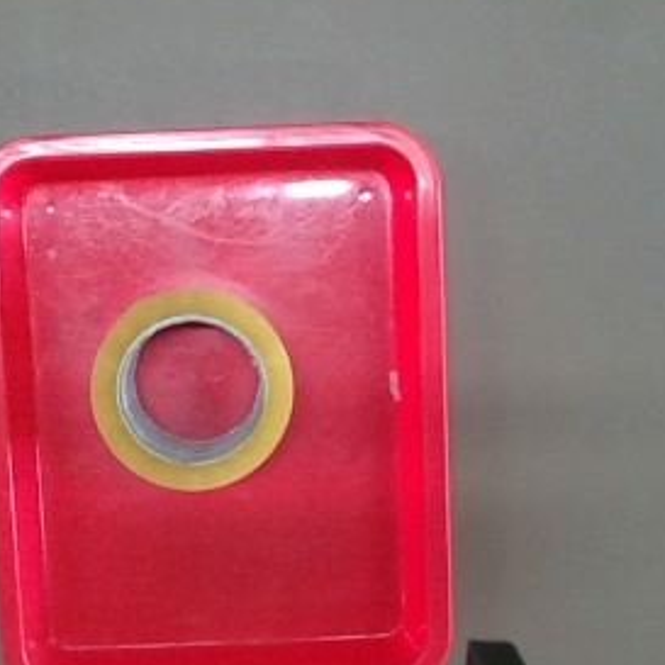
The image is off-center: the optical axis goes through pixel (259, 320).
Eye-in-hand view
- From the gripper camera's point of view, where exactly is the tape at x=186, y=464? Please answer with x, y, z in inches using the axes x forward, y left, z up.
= [20.6, 1.6, -3.1]
